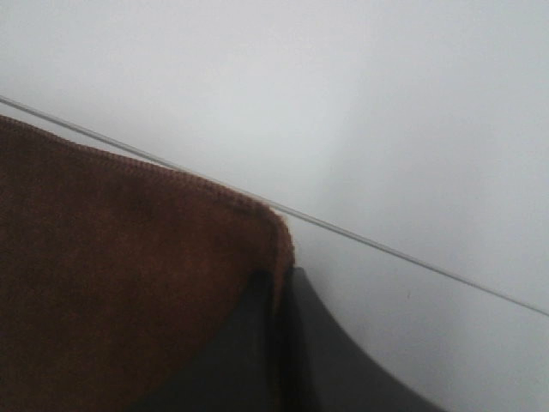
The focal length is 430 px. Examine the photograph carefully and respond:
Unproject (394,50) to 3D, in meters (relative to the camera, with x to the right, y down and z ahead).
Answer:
(0.078, -0.092, 0.282)

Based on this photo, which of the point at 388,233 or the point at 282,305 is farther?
the point at 388,233

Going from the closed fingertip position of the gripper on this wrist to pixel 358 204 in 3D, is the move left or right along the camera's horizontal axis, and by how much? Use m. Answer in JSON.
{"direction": "right", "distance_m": 0.046}

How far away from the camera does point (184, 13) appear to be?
0.926ft

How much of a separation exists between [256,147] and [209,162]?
0.094 feet

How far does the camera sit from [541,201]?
246mm

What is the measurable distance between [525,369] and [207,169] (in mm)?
189

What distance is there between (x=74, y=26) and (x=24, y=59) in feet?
0.12

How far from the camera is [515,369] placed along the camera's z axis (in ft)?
0.68

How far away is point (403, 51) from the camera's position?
282mm

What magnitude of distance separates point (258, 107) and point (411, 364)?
16.1 cm

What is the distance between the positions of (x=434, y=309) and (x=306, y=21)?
0.638 ft

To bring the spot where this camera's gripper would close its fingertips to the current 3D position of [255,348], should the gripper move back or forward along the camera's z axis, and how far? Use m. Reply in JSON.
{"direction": "back", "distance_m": 0.042}

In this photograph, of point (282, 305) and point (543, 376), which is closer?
point (282, 305)

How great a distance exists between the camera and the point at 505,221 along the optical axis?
0.24m

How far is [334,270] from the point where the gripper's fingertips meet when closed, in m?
0.11

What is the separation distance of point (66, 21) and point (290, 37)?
0.14 metres

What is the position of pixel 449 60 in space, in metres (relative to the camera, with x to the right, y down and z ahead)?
(0.114, -0.085, 0.282)

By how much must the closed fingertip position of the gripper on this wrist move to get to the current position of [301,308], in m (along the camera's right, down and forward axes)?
(0.006, -0.006, -0.027)

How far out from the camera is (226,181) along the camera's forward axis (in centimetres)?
23.7

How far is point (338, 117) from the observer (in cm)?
25.9

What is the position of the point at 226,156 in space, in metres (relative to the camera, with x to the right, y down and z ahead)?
(-0.028, -0.020, 0.243)

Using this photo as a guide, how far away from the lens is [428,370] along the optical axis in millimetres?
205

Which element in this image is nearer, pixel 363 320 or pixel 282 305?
pixel 282 305

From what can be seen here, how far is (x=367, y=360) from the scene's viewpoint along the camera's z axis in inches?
2.98
